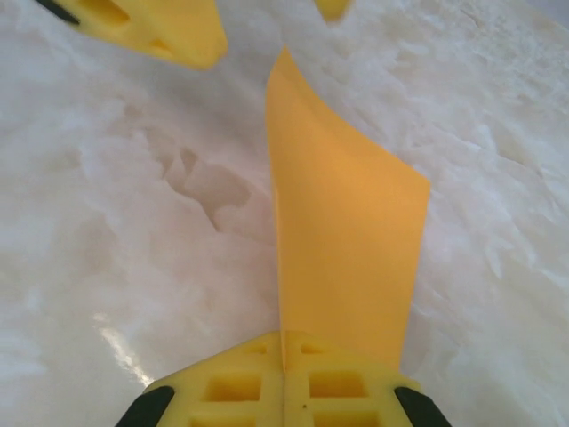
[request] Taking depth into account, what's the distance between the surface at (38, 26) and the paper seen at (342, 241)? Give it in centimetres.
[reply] Somewhere around 18.6 cm.
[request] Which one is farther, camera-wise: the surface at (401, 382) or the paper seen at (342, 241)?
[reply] The paper seen at (342, 241) is deeper.
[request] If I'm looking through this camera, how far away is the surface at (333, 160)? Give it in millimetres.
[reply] The depth is 183 mm.
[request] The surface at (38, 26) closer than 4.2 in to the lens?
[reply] No
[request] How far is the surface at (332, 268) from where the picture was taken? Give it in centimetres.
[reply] The depth is 15.2 cm.
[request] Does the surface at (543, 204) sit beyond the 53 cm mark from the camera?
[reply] No
